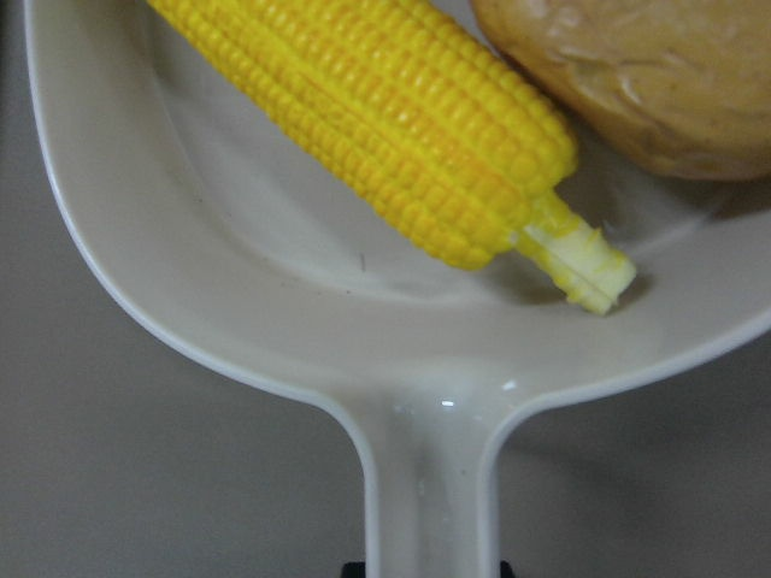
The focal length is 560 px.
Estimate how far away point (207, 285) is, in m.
0.177
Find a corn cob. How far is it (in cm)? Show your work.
Pixel: (381, 87)
Opposite edges: (351, 187), (475, 41)
Apparent size = √((475 - 351)² + (187 - 41)²) = 192 px
Actual size ≈ 4.9 cm
Depth = focal length × actual size / apparent size = 560 × 4.9 / 192 = 14.3 cm
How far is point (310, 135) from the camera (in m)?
0.149
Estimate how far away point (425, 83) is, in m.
0.141
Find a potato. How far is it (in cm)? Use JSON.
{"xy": [667, 77], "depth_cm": 11.7}
